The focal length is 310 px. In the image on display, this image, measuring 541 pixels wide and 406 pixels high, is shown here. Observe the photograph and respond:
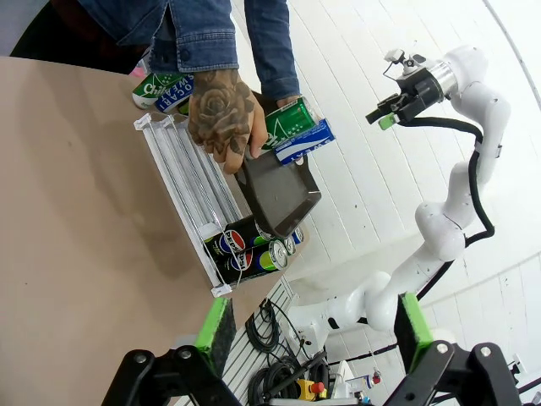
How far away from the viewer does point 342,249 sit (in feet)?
6.968

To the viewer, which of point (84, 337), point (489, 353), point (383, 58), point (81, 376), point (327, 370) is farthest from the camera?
point (383, 58)

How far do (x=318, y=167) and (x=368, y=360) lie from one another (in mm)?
1526

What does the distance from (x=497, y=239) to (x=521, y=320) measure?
76.6 centimetres

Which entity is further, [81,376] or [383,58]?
[383,58]

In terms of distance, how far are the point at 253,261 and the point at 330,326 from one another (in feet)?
2.004

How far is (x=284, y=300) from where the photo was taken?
1.096m

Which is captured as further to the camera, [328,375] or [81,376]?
[328,375]

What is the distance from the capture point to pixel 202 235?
1.939ft

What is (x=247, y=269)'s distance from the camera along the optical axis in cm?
56.0

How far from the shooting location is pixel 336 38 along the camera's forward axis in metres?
1.897

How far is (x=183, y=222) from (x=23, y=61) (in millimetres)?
424

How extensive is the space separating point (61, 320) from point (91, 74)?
438 millimetres

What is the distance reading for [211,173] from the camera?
0.727 m

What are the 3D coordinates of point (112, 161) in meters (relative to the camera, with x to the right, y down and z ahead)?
(-0.266, -0.076, 0.468)

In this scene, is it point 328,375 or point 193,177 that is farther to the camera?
point 328,375

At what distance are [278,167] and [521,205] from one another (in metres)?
1.999

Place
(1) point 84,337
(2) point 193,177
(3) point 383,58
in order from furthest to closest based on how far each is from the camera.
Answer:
(3) point 383,58 → (2) point 193,177 → (1) point 84,337

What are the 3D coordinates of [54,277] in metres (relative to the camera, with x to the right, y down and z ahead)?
(-0.268, 0.089, 0.310)

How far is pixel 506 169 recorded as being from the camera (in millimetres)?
1632

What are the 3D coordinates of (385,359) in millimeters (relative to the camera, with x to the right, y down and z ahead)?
(894, 1189, 2053)

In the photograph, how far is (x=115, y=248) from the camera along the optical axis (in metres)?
0.416

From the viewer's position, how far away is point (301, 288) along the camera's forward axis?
2286mm
